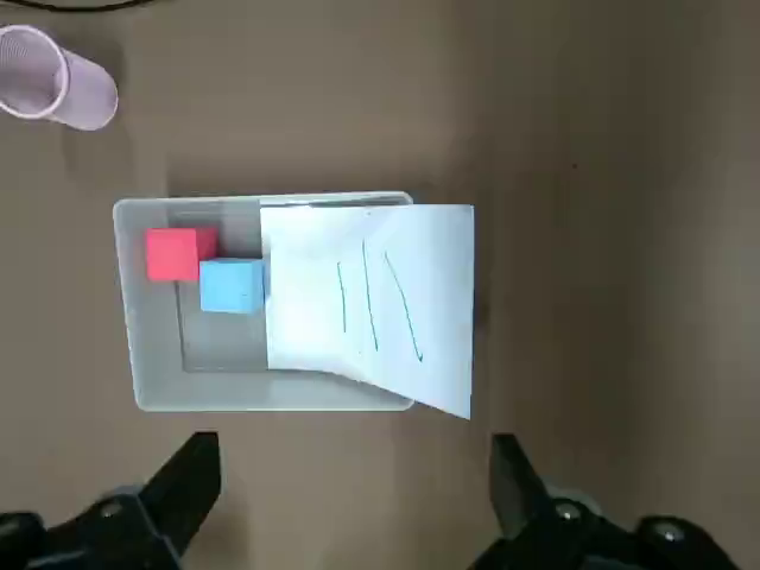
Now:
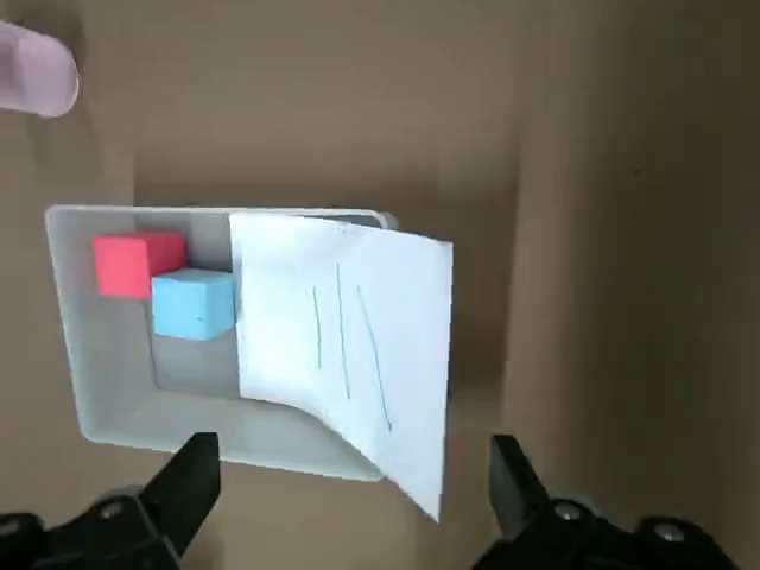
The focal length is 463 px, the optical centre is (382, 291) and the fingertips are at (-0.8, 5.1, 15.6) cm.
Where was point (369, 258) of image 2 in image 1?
[397, 232]
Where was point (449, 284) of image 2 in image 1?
[471, 242]
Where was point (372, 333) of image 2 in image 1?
[402, 290]
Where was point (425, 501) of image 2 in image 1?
[457, 411]
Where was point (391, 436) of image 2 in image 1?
[419, 366]
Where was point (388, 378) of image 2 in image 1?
[419, 319]
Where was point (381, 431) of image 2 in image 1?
[412, 365]
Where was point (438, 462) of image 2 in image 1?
[468, 381]
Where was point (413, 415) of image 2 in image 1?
[443, 346]
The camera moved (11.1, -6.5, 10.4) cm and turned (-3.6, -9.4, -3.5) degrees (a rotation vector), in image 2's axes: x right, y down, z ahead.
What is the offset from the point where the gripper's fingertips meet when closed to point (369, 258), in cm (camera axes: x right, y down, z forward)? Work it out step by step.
Match in image 1: (397, 232)
Lens distortion: small
Corrected for the turn = (397, 232) rotated by (3.6, 9.4, 3.5) degrees = (479, 204)
Parallax in x = 479 - 369 = 110 px
Pixels from centre = 479 - 382 = 97 px
Depth = (focal length × move right - pixels from centre × move ahead) / parallax = (463 × 11.1 - 97 × 10.4) / 110 = (5139.3 - 1008.8) / 110 = 4130.5 / 110 = 37.5 cm
Right of the camera = (x - centre x) × depth / focal length = (369 - 382) × 37.5 / 463 = -1.1 cm
Down from the camera = (y - centre y) × depth / focal length = (258 - 291) × 37.5 / 463 = -2.7 cm
From the fingertips = (right, down, depth) - fingertips = (-1.1, -2.7, 37.5) - (-0.8, 5.1, 15.6) = (-0.3, -7.8, 21.9) cm
Is that point where the fingertips would close? no
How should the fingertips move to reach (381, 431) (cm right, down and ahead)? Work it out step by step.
Match in image 1: (412, 365)
Lens distortion: small
Corrected for the turn = (412, 365) rotated by (3.6, 9.4, 3.5) degrees = (485, 341)
Parallax in x = 485 - 381 = 104 px
Pixels from centre = 485 - 382 = 103 px
Depth = (focal length × move right - pixels from centre × move ahead) / parallax = (463 × 11.1 - 103 × 10.4) / 104 = (5139.3 - 1071.2) / 104 = 4068.1 / 104 = 39.1 cm
Right of the camera = (x - centre x) × depth / focal length = (381 - 382) × 39.1 / 463 = -0.1 cm
Down from the camera = (y - centre y) × depth / focal length = (431 - 291) × 39.1 / 463 = 11.8 cm
From the fingertips = (right, down, depth) - fingertips = (-0.1, 11.8, 39.1) - (-0.8, 5.1, 15.6) = (0.7, 6.7, 23.5) cm
Is that point where the fingertips would close? no
